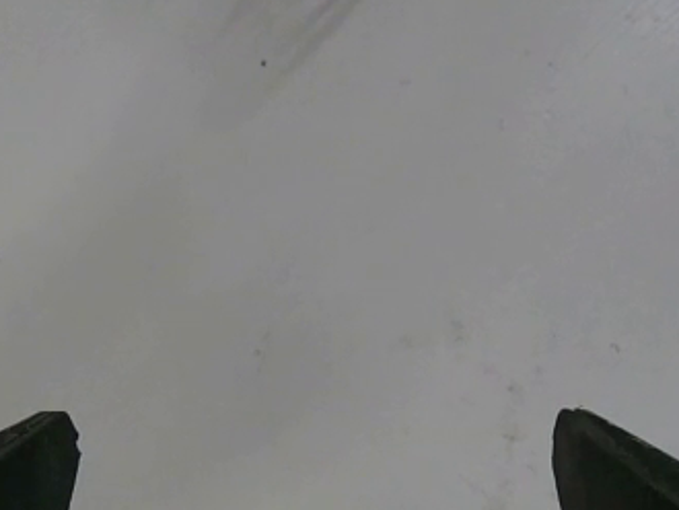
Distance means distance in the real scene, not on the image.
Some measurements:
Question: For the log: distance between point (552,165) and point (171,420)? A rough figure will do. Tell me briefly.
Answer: Roughly 217 mm in a straight line.

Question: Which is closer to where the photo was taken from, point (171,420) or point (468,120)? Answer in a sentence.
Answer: Point (468,120) is closest.

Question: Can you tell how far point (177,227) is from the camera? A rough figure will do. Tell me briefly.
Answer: Looks like 390 mm.

